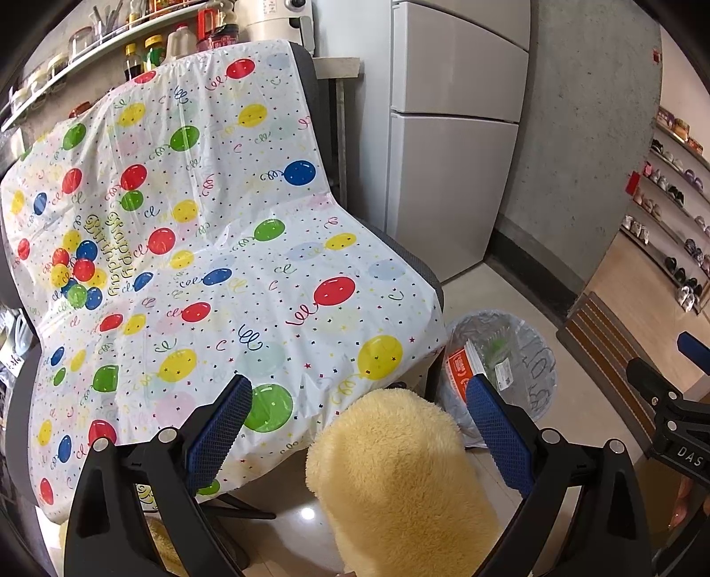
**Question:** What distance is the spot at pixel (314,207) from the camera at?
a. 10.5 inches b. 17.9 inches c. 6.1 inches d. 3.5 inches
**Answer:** b

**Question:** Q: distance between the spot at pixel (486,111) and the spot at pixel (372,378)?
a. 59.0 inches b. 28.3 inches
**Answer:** b

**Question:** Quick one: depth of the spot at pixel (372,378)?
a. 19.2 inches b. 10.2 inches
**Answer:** b

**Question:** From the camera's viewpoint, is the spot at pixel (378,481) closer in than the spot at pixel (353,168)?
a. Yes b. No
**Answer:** a

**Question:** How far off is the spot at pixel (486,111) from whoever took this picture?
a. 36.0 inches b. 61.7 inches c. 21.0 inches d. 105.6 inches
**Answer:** c

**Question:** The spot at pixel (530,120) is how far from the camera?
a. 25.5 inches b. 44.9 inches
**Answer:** a

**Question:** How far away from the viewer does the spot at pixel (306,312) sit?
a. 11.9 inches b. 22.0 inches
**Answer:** a

